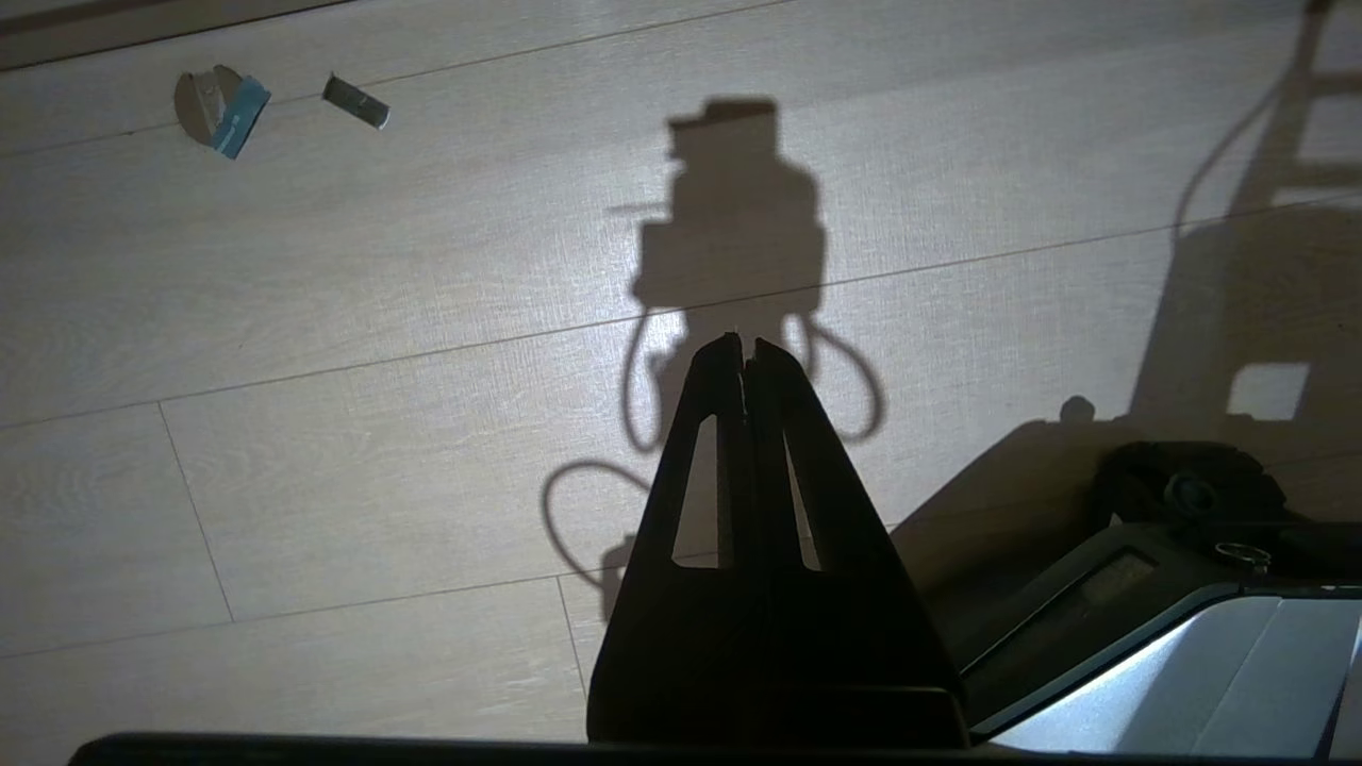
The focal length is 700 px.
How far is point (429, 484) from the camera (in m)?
0.56
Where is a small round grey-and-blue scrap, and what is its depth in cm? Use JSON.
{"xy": [218, 106], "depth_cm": 49.5}
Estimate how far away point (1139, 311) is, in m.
0.51
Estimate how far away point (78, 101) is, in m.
0.50
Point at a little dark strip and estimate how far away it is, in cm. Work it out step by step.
Location: (356, 101)
Endpoints: (326, 85), (387, 119)
Apparent span = sqrt((387 - 326)**2 + (119 - 85)**2) = 70 px
True span ~ 4.9 cm
Distance = focal length * true span / apparent span = 700 * 4.9 / 70 = 49.0 cm
